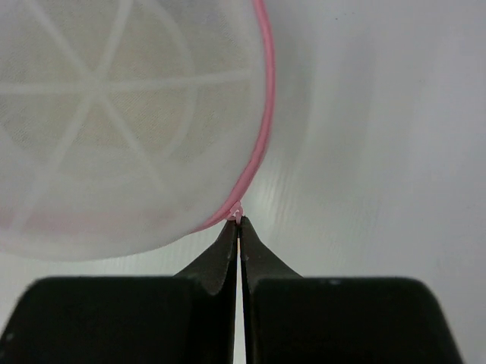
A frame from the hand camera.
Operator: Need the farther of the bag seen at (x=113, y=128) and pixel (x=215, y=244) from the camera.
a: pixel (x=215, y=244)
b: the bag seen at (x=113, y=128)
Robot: b
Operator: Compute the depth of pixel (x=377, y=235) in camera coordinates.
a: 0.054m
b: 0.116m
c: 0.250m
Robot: c
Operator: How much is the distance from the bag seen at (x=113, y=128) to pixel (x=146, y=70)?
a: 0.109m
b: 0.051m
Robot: b
